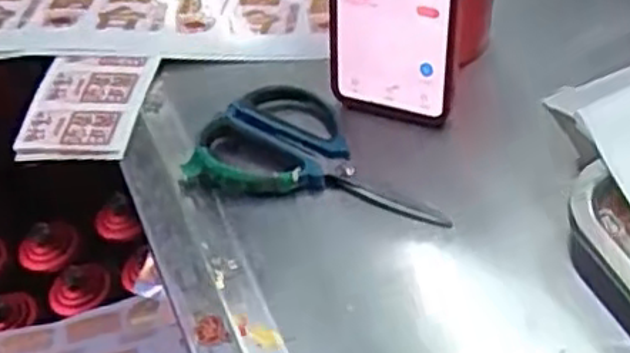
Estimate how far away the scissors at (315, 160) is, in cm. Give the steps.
Edge pixels: (182, 177), (448, 219)
Actual span parallel to the image plane ≈ 16.2 cm
Span in pixels = √((448 − 182)² + (219 − 177)²) = 269 px
Focal length ≈ 820 px
Depth = focal length × actual span ÷ span in pixels = 820 × 16.2 ÷ 269 = 49.4 cm
